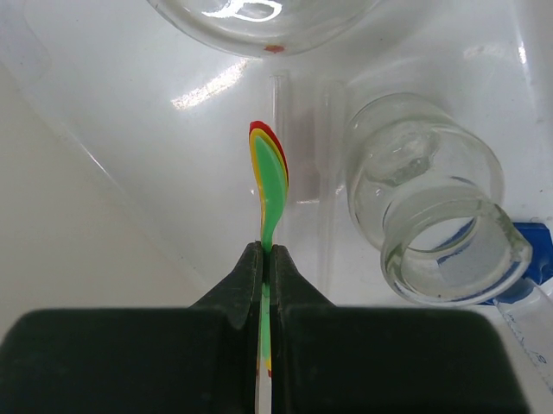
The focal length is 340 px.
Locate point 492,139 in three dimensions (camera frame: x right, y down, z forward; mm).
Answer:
(95, -31, 145)

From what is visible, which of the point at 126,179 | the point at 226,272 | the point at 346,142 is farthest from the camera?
the point at 226,272

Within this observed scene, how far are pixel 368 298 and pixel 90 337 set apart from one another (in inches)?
7.44

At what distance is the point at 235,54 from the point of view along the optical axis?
13.8cm

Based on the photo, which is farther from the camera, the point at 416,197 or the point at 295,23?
the point at 295,23

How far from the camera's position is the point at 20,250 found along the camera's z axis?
21.1cm

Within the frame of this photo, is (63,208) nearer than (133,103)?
No

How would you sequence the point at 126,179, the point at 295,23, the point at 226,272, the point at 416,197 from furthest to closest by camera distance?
the point at 226,272
the point at 126,179
the point at 295,23
the point at 416,197

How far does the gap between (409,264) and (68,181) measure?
0.173 metres

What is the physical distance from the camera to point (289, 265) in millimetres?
113

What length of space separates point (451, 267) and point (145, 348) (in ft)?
0.285

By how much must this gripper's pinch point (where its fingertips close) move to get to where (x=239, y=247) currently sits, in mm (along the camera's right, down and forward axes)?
(-16, 2, 41)

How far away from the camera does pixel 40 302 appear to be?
237 millimetres

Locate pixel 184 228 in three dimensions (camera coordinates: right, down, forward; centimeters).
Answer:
(-4.8, 1.0, 18.7)

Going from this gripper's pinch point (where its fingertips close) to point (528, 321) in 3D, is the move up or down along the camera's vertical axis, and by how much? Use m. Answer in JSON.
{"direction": "down", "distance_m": 0.031}

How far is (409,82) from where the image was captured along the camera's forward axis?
0.136 m

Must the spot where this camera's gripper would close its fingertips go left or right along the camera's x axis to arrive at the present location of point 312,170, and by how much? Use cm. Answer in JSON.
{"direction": "right", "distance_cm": 2.1}

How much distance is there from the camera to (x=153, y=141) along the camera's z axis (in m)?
0.162

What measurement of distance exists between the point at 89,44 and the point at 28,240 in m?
0.131

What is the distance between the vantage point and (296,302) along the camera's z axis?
0.083 metres

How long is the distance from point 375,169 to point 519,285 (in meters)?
0.113

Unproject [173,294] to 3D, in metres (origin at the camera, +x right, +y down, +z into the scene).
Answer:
(-0.063, 0.054, 0.217)

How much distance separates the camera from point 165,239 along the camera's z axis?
19.3 cm

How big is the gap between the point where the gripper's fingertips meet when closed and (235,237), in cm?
4.2

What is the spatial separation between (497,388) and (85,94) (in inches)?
6.93

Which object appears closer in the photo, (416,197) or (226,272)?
(416,197)

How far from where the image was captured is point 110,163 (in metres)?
0.171
